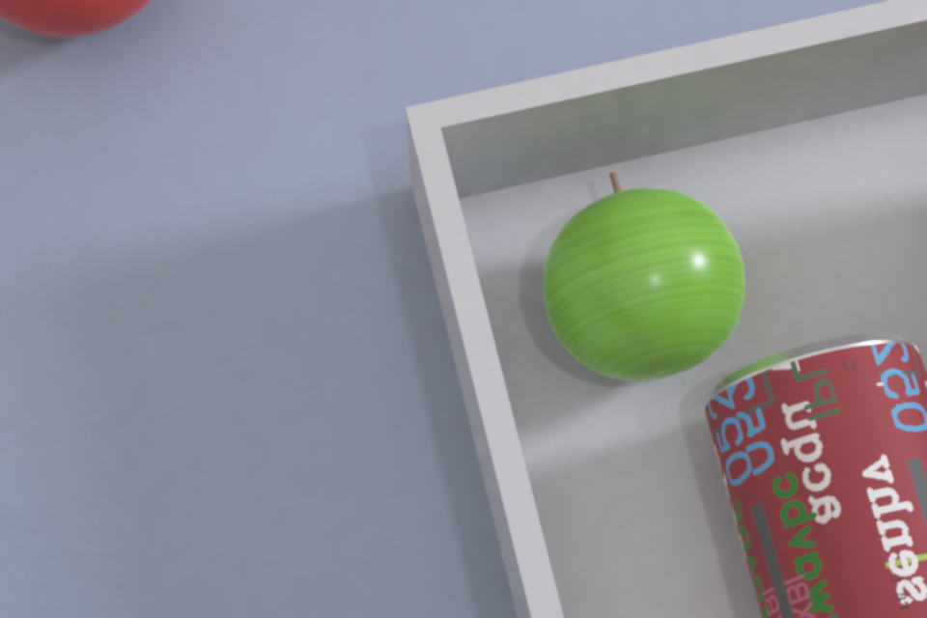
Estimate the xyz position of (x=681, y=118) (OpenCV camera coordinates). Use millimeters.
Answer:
(77, -67, 761)

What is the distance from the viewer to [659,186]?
78.7 centimetres

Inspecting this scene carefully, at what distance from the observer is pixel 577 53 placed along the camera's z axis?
2.645 feet

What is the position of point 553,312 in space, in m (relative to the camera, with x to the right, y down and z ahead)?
(0.030, 0.001, 0.729)

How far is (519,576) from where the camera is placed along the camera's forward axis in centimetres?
67.9

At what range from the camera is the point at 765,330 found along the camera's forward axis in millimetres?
771

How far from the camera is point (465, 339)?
2.281 ft

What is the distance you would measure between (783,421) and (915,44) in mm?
150

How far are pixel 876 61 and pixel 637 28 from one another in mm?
98

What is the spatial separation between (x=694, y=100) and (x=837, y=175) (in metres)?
0.07

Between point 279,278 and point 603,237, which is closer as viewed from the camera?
point 603,237

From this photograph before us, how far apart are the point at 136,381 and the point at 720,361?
0.682 feet

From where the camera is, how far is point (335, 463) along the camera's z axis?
0.76 meters

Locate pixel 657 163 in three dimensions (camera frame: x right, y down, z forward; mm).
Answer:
(71, -53, 790)

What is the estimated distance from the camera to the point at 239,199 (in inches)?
31.09

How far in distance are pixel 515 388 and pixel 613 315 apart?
0.07 meters

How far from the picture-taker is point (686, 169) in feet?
2.59

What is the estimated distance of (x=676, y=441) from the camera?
75.9 centimetres

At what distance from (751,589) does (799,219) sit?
0.448ft

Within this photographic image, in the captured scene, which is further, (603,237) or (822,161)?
(822,161)
